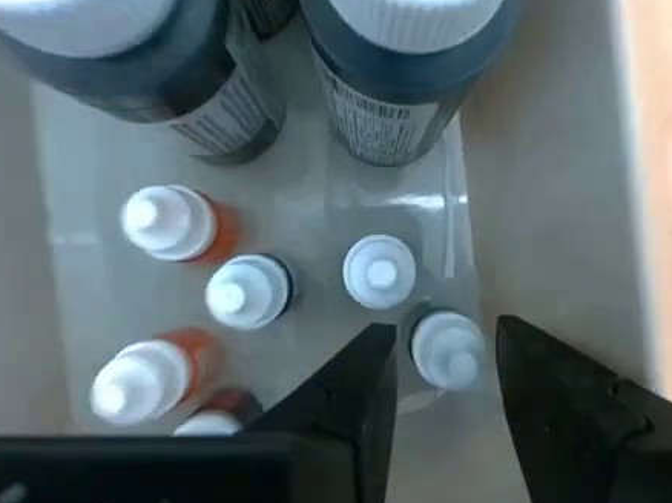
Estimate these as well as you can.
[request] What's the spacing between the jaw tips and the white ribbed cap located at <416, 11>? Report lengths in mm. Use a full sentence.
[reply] From the fingertips, the distance to the white ribbed cap located at <416, 11> comes to 71 mm.
